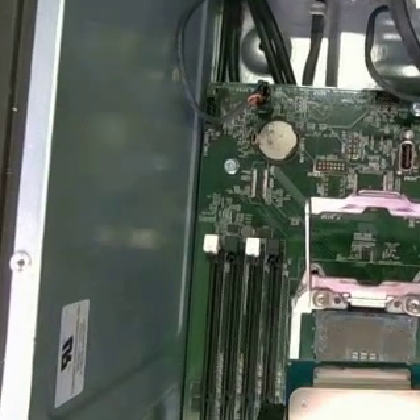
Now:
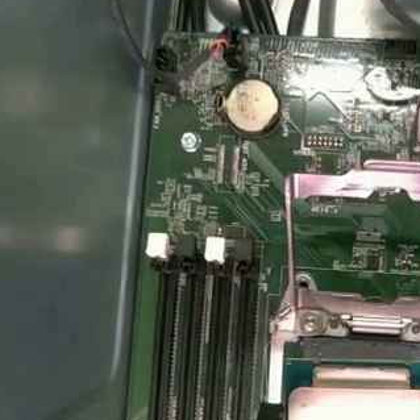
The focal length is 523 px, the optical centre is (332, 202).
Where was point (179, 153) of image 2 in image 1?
[223, 174]
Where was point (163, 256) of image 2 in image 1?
[215, 251]
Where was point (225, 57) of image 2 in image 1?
[258, 104]
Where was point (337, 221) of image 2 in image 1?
[340, 225]
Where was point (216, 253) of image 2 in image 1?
[254, 249]
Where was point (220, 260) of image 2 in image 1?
[256, 254]
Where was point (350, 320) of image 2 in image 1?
[349, 297]
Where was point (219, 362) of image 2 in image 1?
[253, 328]
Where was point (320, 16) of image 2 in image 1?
[327, 67]
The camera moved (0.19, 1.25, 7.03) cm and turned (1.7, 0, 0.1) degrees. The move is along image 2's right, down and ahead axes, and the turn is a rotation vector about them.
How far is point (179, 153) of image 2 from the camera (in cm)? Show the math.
Same point in image 1: (223, 174)
Lens distortion: small
Without the rotation = (223, 174) rotated by (-1.7, 0, -0.1) degrees = (223, 190)
Shift in x = 223 - 179 = 44 px
Pixels from centre = 223 - 332 = -109 px
Depth = (focal length * move right - pixels from centre * move ahead) / shift = (523 * 0.19 - (-109) * 7.03) / 44 = (99.37 - (-766.27)) / 44 = 865.64 / 44 = 19.7 cm
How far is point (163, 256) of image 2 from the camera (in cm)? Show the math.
Same point in image 1: (215, 251)
Lens distortion: small
Without the rotation = (215, 251) rotated by (-1.7, 0, -0.1) degrees = (215, 267)
Shift in x = 215 - 163 = 52 px
Pixels from centre = 215 - 332 = -117 px
Depth = (focal length * move right - pixels from centre * move ahead) / shift = (523 * 0.19 - (-117) * 7.03) / 52 = (99.37 - (-822.51)) / 52 = 921.88 / 52 = 17.7 cm
